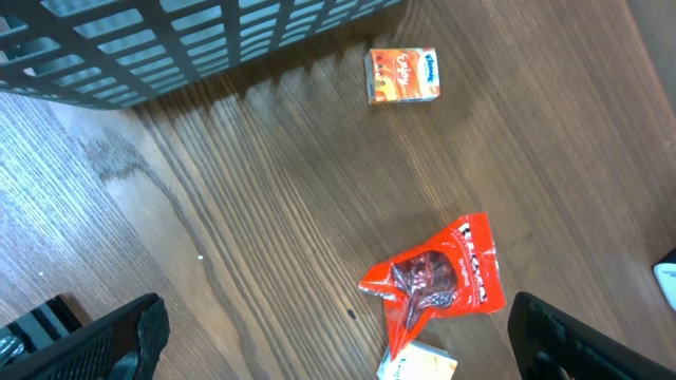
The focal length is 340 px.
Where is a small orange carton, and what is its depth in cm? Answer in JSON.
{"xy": [402, 69], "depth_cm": 35.2}
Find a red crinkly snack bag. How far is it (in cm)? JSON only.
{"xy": [437, 281], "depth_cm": 34.5}
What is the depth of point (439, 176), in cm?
39.2
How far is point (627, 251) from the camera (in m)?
0.451
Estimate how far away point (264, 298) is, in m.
0.350
